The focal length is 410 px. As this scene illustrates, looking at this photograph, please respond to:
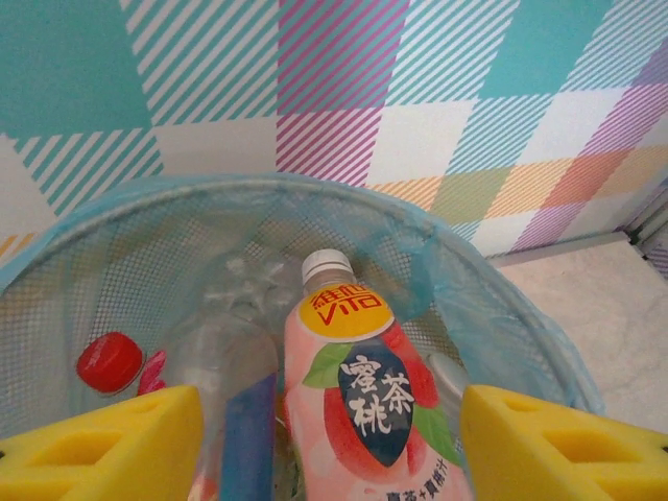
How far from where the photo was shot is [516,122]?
38.9 centimetres

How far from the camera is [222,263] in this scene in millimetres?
239

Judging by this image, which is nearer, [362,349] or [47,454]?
[47,454]

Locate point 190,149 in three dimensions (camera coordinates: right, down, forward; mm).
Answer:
(-103, -76, 306)

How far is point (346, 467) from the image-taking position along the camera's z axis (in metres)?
0.145

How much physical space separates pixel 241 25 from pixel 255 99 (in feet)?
0.169

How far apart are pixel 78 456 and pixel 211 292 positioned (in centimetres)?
16.4

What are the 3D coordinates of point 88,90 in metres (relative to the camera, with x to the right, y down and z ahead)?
(-0.147, -0.099, 0.249)

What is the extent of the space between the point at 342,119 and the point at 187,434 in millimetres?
284

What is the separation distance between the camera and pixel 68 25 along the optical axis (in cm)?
22.0

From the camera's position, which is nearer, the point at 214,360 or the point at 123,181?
the point at 214,360

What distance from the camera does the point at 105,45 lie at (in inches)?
9.16

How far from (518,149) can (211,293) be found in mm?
351

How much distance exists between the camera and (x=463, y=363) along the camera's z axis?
0.198 meters

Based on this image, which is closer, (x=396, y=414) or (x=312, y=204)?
(x=396, y=414)

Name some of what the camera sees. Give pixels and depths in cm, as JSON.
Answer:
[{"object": "red cap", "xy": [108, 361], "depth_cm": 20.7}, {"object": "pink bottle", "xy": [356, 365], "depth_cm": 16.6}]

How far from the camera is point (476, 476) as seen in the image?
8.5cm

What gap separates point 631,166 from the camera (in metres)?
0.521
